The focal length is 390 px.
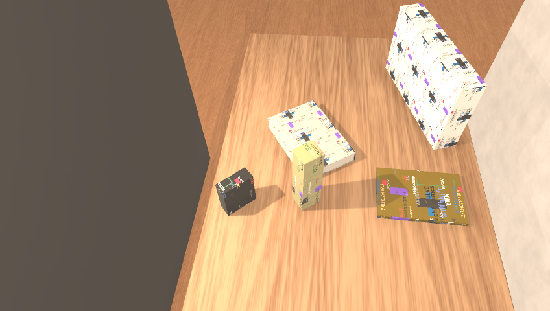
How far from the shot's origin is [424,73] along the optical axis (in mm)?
912

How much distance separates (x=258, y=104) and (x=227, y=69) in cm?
123.2

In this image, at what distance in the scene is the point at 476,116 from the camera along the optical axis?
4.401 ft

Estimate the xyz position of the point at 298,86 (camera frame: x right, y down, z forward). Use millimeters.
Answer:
(66, -191, 1086)

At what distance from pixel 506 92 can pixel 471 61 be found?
116.7 cm

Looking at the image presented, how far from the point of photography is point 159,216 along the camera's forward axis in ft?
4.095

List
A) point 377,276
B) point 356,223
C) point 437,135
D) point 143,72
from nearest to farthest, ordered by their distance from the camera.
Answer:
point 377,276
point 356,223
point 437,135
point 143,72

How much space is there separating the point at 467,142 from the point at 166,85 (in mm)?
878

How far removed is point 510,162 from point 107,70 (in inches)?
42.25

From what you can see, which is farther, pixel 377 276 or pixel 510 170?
pixel 510 170

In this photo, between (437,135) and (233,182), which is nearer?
(233,182)

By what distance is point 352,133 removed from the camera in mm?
975

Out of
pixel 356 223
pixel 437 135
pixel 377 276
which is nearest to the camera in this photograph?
pixel 377 276

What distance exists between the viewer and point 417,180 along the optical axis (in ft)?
2.864

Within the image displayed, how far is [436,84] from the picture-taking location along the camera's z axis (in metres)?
0.870

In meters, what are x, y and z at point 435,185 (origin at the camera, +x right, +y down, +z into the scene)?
(0.354, 0.066, 0.863)

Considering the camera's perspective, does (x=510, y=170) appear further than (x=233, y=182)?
Yes

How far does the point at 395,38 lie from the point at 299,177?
1.671ft

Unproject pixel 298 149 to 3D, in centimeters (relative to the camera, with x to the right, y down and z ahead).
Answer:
(4.3, -1.0, 73.3)

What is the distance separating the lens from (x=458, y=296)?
72.7 centimetres

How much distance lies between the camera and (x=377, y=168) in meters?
0.897

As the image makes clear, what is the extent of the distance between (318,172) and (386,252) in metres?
0.214

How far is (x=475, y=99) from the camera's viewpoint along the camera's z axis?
81.4 centimetres
